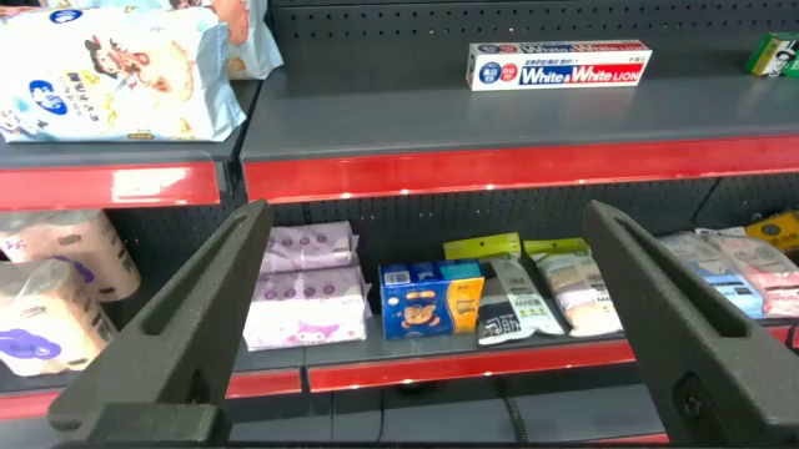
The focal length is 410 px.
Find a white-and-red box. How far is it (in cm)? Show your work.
Position in the image: (561, 65)
Opposite edges: (467, 67), (648, 63)
Apparent size = sqrt((648 - 467)^2 + (67 - 63)^2) = 181 px
Actual size ≈ 22.3 cm
Depth = focal length * actual size / apparent size = 410 * 22.3 / 181 = 50.5 cm
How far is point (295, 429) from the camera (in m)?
1.025
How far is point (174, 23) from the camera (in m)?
0.366
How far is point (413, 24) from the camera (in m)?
0.615
